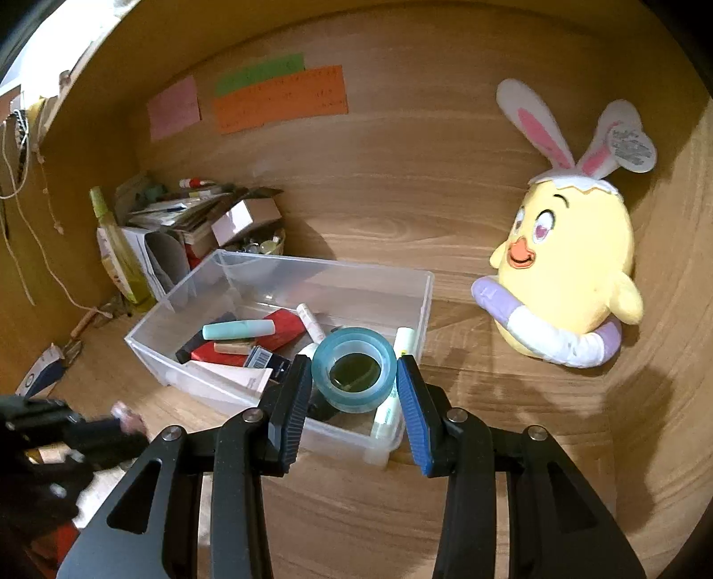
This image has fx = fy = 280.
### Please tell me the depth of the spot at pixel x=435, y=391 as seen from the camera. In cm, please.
About 9.1 centimeters from the camera.

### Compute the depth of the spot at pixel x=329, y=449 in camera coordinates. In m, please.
0.175 meters or so.

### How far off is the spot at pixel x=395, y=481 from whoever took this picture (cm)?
Close to 16.9 centimeters.

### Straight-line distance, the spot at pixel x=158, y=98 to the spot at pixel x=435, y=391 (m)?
Around 0.572 meters.

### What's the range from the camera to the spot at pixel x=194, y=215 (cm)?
I'd estimate 31.8 centimeters.

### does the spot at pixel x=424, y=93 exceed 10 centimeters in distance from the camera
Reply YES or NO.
YES

